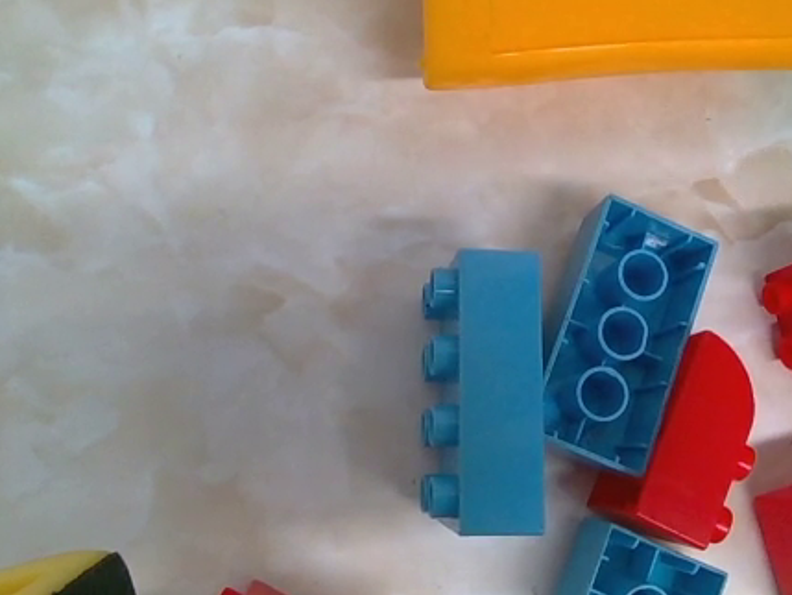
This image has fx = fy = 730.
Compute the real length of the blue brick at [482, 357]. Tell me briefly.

I'd say 6.2cm.

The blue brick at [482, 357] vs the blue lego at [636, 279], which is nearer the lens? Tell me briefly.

The blue brick, it seems.

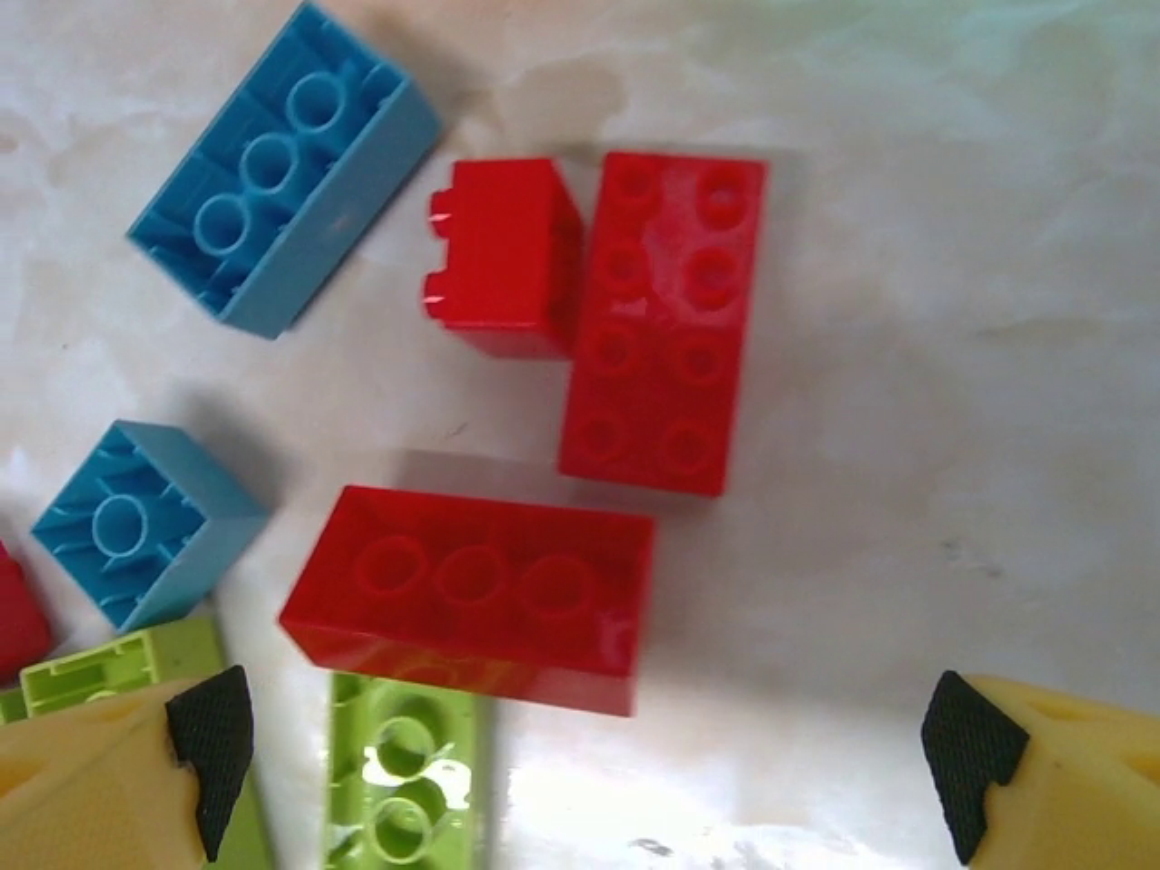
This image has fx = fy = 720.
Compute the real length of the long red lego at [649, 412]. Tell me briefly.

I'd say 6.2cm.

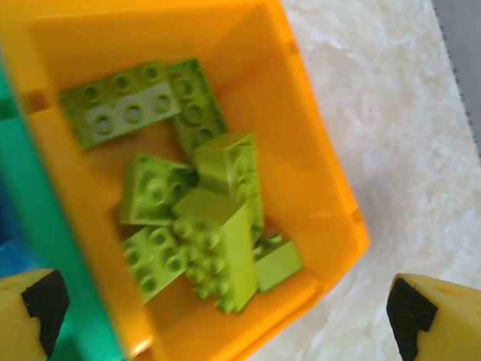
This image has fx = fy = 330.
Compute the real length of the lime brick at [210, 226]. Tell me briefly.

I'd say 6.4cm.

